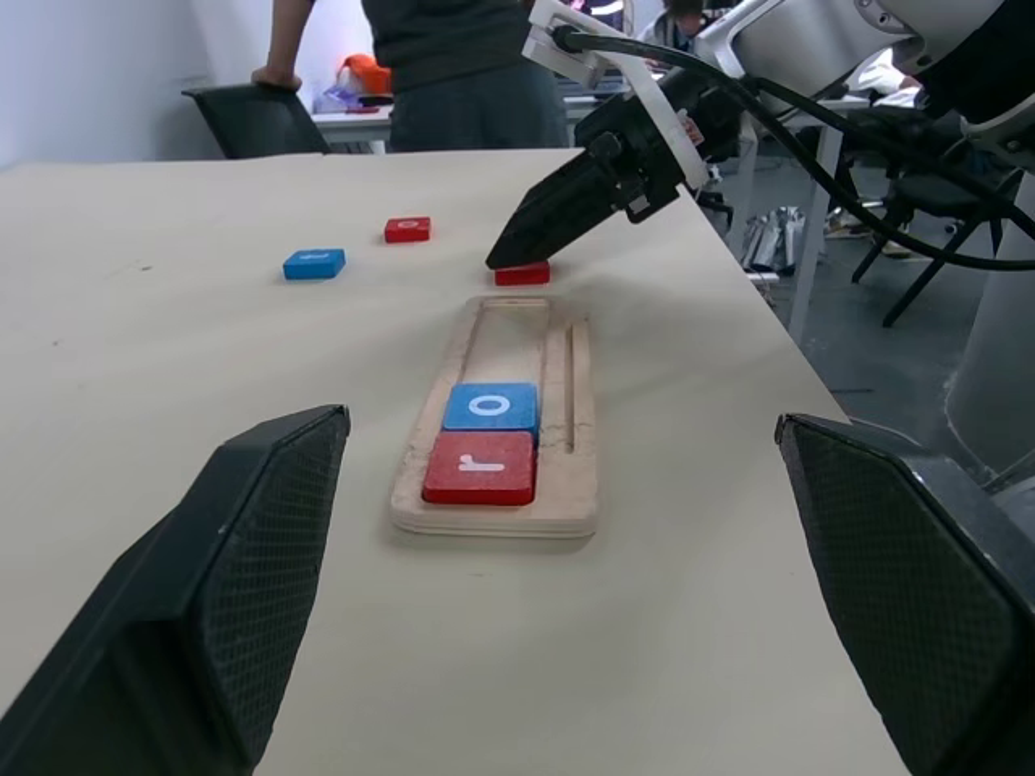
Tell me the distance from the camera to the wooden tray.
271 mm
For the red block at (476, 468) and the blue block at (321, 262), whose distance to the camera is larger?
the blue block
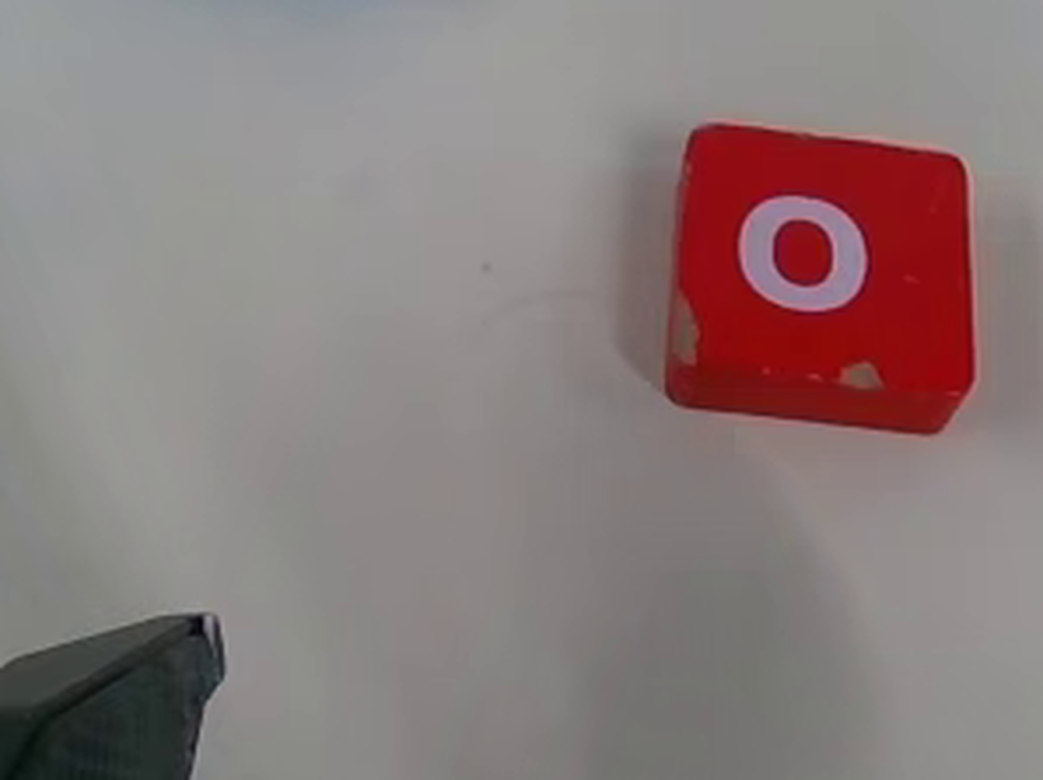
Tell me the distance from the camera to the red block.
148 mm
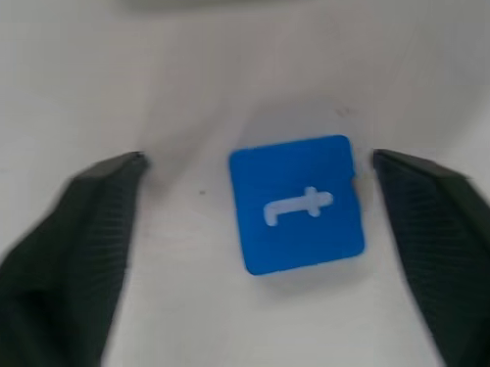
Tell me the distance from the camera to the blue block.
94 mm
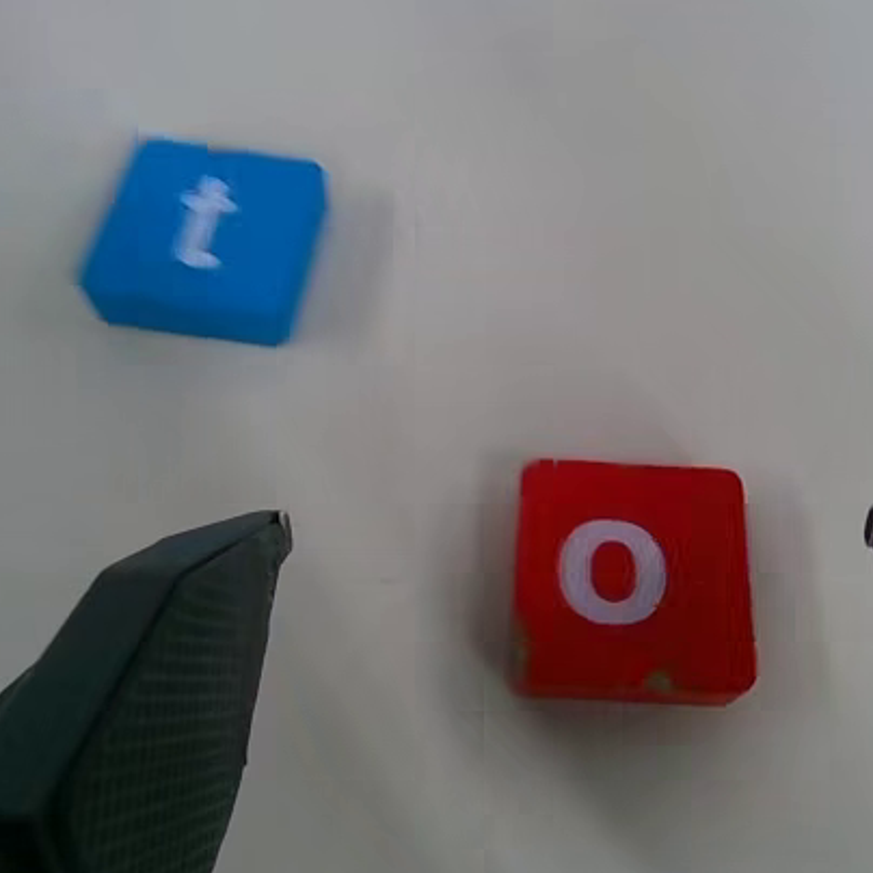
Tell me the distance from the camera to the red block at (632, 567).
114 mm
